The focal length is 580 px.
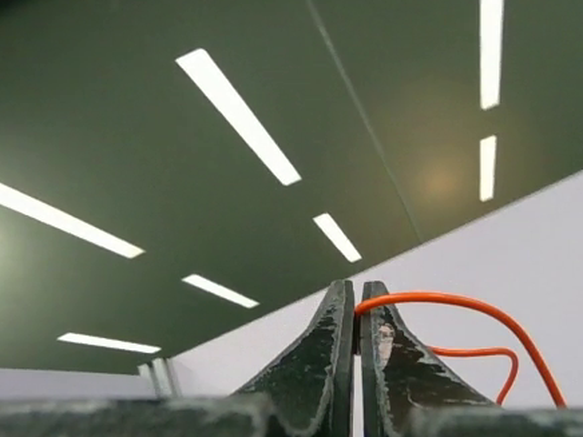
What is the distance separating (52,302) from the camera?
2.472 feet

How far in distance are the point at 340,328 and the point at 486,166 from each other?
0.652m

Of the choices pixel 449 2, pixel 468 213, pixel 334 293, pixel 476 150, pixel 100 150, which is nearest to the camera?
pixel 334 293

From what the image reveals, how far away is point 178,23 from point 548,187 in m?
0.460

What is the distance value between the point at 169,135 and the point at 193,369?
34.6 cm

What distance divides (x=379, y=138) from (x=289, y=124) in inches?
4.19

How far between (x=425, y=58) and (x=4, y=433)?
0.628 metres

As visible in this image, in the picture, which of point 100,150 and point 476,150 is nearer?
point 100,150

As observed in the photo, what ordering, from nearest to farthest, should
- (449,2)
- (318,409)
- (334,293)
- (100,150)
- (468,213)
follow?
(318,409) → (334,293) → (449,2) → (100,150) → (468,213)

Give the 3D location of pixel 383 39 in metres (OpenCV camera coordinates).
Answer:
(0.097, -0.188, 0.598)

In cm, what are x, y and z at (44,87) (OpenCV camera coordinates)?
(-24.1, -13.0, 60.6)

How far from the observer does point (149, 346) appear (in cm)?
81.7

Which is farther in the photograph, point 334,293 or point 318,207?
point 318,207

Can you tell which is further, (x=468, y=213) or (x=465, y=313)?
(x=468, y=213)

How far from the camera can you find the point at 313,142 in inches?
26.05

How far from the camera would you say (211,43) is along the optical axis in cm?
59.5

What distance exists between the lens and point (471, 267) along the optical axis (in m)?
0.682

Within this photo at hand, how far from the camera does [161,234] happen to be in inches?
28.10

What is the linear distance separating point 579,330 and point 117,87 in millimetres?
566

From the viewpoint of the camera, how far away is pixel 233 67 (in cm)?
60.7

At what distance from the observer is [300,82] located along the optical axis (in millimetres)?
621

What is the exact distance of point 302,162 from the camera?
2.218 ft

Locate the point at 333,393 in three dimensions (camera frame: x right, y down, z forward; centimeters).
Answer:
(0.6, 2.4, 8.1)
